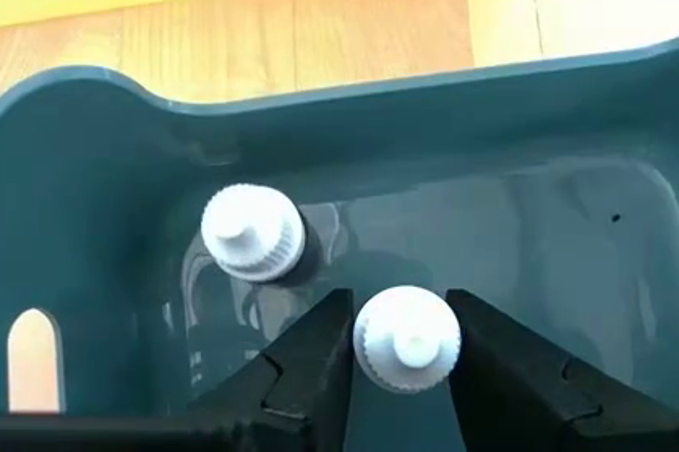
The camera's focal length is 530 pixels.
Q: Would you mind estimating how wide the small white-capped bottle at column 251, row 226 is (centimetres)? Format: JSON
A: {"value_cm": 1.9}
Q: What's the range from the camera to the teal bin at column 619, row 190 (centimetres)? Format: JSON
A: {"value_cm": 13.0}
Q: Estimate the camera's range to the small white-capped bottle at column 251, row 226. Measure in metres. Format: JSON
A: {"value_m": 0.086}
